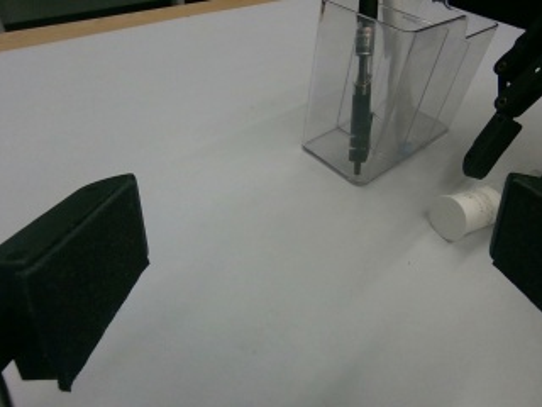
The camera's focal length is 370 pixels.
What distance separates point (163, 129) from the camera? Use a full sentence.
Point (163, 129) sits 11.1in from the camera.

Camera-to-point (449, 297) range? Use a full sentence.
The depth at point (449, 297) is 7.3in.

Could you work out the distance between point (320, 153) and point (163, 129)? Use a full sentence.
From point (320, 153) to point (163, 129) it is 4.8in.

When you look at this picture and think about how far things are from the camera, which would you say is nearer, point (0, 200) or point (134, 94)? Use a full sentence.
Measured from the camera, the closer of point (0, 200) and point (134, 94) is point (0, 200).

Need the closer of point (227, 277) and point (320, 153) to the camera. Use a full sentence.
From the camera's viewpoint, the closer of point (227, 277) and point (320, 153) is point (227, 277).

What distance separates point (381, 117) from the camera? Use a full sentence.
As far as I can tell, point (381, 117) is 8.3in from the camera.

